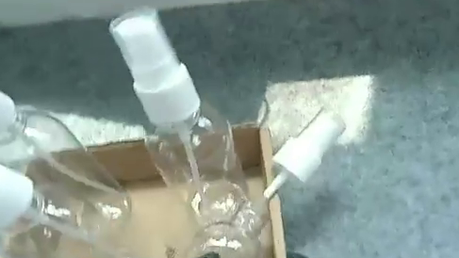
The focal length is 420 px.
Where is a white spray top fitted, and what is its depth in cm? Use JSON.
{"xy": [164, 85], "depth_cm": 16.3}
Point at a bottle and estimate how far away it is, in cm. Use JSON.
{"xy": [46, 242], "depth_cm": 17.9}
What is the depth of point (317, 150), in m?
0.224
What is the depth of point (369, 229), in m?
0.254
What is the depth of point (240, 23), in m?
0.355
